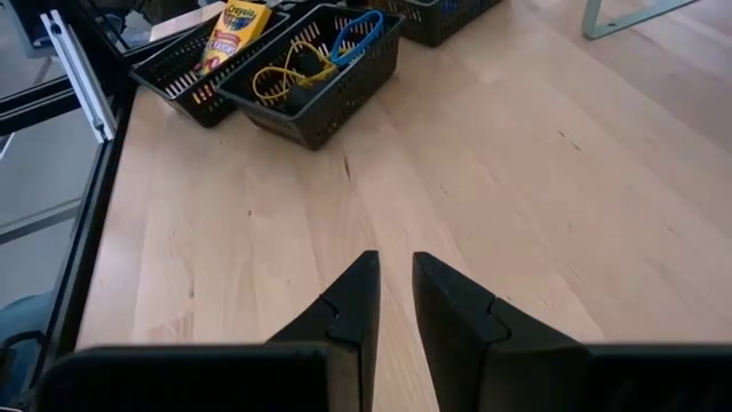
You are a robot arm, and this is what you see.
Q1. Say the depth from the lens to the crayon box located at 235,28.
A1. about 41.4 centimeters

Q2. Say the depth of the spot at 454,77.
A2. about 35.4 centimeters

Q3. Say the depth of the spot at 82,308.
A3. about 29.3 centimeters

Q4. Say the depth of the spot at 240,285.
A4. about 26.6 centimeters

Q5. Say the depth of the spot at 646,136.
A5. about 26.5 centimeters

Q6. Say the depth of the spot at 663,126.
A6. about 26.7 centimeters

